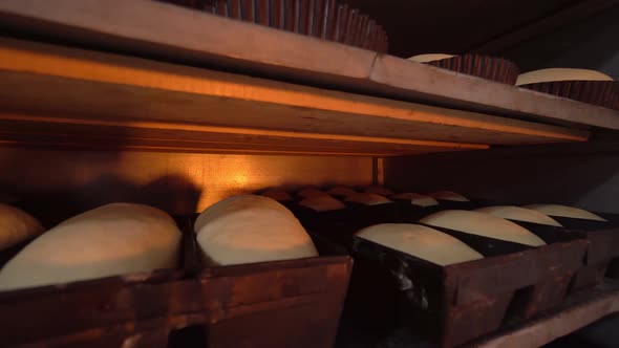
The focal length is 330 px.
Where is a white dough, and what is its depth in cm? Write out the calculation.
Position in the image: (421, 242)
Endpoints: (359, 231), (483, 257)
Apparent size = √((483 − 359)² + (257 − 231)²) = 127 px
Physical size ≈ 13.8 cm
Distance = focal length × physical size ÷ apparent size = 330 × 13.8 ÷ 127 = 35.9 cm
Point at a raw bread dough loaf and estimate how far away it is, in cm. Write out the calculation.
Position in the image: (483, 226)
Endpoints: (421, 219), (545, 243)
Apparent size = √((545 − 421)² + (243 − 219)²) = 126 px
Physical size ≈ 16.2 cm
Distance = focal length × physical size ÷ apparent size = 330 × 16.2 ÷ 126 = 42.4 cm
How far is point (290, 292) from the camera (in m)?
0.240
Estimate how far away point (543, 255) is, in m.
0.321
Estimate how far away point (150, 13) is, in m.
0.210
